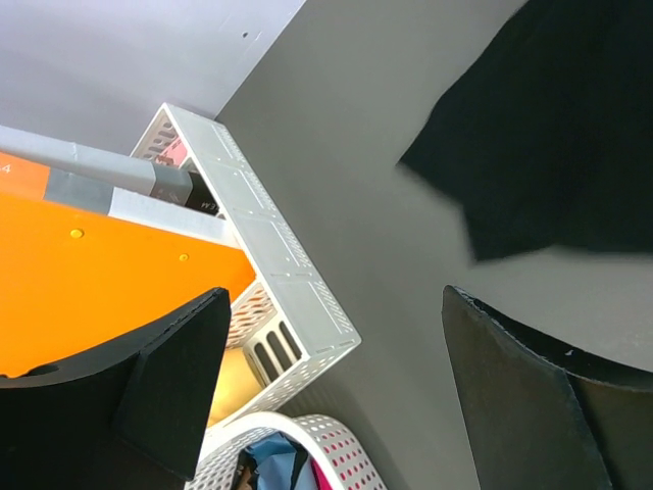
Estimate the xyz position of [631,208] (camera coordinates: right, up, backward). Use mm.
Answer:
(213, 26, -281)

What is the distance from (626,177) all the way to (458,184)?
4.73 inches

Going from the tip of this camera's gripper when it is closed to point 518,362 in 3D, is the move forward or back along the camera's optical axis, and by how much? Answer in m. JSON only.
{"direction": "back", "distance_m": 0.063}

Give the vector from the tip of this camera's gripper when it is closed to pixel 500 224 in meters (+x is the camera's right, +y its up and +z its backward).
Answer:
(0.138, 0.037, -0.179)

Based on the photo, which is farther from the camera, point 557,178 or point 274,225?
point 274,225

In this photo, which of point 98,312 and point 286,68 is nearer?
point 98,312

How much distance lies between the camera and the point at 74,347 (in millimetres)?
361

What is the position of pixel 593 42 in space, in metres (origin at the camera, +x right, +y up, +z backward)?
(0.198, 0.154, -0.298)

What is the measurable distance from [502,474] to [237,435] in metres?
0.312

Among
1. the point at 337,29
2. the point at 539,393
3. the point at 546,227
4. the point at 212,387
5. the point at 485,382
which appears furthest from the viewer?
the point at 337,29

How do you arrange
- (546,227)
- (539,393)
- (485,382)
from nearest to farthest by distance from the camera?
(539,393), (485,382), (546,227)

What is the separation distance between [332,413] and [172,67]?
1.347 ft

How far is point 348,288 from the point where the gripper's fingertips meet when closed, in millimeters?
255

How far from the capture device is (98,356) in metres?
0.084

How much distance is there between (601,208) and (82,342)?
448 millimetres

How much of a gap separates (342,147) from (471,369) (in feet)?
1.085

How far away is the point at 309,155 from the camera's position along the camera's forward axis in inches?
17.23

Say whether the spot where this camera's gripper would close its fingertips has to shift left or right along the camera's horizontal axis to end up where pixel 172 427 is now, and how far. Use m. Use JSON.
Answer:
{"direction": "left", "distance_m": 0.041}

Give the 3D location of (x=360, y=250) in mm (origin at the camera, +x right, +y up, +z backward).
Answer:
(29, -5, -397)

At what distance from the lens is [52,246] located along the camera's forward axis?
29.1cm

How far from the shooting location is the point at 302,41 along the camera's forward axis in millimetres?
451

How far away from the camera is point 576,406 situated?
0.215ft

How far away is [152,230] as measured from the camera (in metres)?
0.324

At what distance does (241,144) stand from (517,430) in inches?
18.37

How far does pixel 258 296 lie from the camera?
38.0 centimetres

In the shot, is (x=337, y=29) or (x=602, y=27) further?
(x=337, y=29)

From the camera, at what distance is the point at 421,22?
37.5 centimetres
